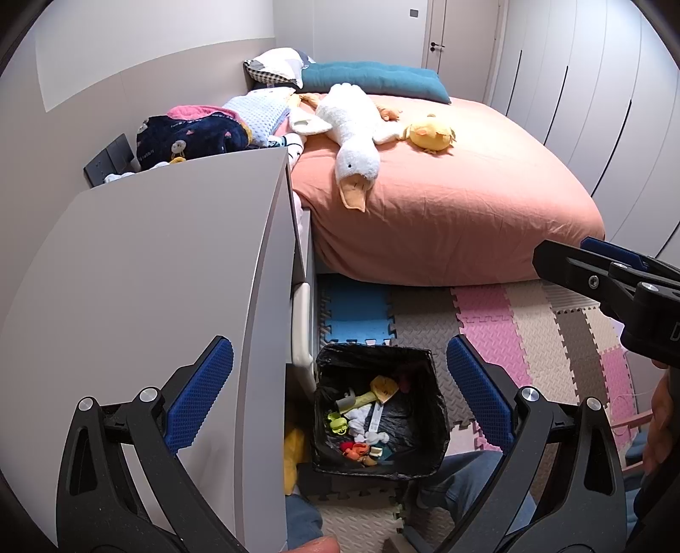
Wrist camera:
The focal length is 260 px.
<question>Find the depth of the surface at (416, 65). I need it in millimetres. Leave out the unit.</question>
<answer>2142</answer>
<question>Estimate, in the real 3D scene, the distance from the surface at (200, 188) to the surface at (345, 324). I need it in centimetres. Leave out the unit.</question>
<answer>79.3</answer>
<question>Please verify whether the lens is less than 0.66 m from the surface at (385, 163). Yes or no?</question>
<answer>No</answer>
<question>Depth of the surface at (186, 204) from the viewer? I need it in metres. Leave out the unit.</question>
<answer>0.262</answer>
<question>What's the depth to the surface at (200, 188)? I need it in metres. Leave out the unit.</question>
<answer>0.283</answer>
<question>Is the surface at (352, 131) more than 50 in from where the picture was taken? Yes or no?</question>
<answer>No</answer>
